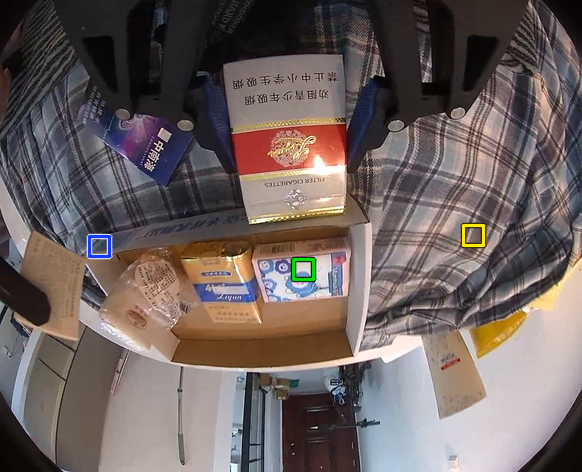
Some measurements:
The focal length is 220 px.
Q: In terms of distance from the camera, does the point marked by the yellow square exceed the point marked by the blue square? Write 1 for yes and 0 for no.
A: 1
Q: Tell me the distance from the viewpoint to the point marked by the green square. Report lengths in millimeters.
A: 159mm
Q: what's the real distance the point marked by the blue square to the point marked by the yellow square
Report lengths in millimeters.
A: 349mm
